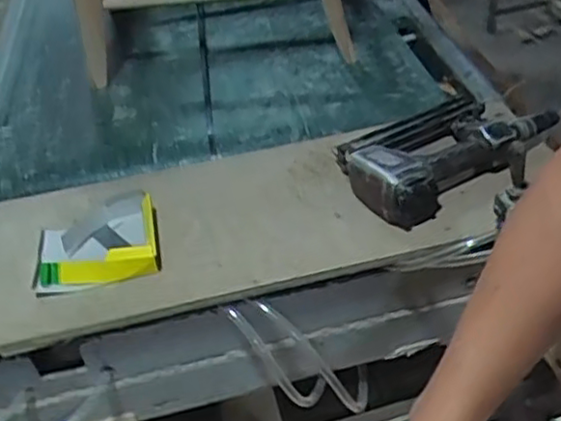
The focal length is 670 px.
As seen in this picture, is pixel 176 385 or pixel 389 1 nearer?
pixel 176 385

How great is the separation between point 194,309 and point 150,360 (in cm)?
9.1

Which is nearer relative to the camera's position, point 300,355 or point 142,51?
point 300,355

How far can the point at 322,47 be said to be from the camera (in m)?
1.33

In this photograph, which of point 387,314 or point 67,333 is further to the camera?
point 387,314

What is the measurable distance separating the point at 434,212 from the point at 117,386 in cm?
40.6

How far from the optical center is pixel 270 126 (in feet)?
3.77

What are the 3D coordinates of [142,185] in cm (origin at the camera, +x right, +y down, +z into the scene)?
(-16.9, -3.0, 83.4)

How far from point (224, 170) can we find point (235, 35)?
1.927 feet

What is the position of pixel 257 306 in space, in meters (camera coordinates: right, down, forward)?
(-0.025, 0.103, 0.724)

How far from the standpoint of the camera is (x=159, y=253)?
2.471ft

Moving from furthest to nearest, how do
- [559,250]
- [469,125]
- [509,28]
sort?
[509,28] > [469,125] > [559,250]

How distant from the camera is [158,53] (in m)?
1.32

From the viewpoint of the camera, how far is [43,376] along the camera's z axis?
0.73 metres

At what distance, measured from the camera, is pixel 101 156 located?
3.675 feet

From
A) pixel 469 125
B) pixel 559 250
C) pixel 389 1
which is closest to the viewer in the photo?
pixel 559 250

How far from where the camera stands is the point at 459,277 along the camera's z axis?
2.505ft

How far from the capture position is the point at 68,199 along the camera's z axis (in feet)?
2.86

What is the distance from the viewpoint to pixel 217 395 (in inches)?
31.85

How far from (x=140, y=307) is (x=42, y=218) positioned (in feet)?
0.76

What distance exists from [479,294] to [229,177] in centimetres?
44.6

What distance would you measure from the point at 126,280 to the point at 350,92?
595 millimetres

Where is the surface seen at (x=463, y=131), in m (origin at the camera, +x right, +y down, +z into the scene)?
(0.232, -0.100, 0.846)
